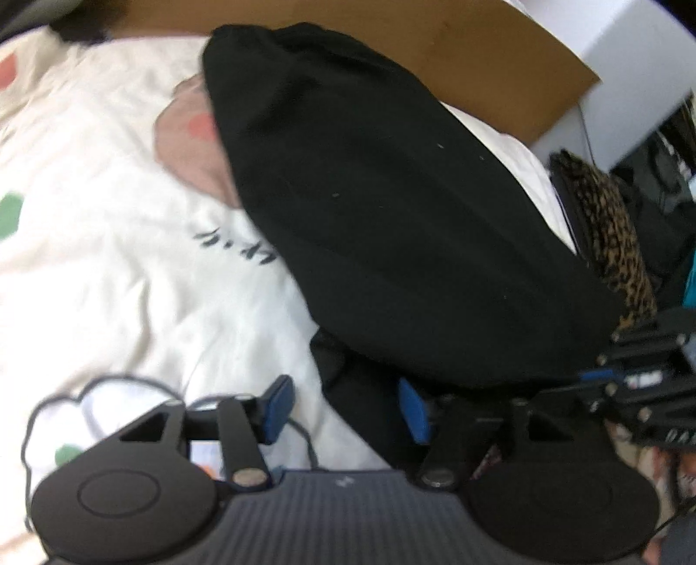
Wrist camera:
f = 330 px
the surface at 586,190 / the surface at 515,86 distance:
7.2 inches
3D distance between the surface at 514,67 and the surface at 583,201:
8.5 inches
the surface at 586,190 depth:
13.5 inches
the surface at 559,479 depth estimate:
2.0 inches
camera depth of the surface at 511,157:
14.3 inches
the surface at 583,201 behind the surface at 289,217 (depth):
5.4 inches
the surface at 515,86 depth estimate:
13.2 inches
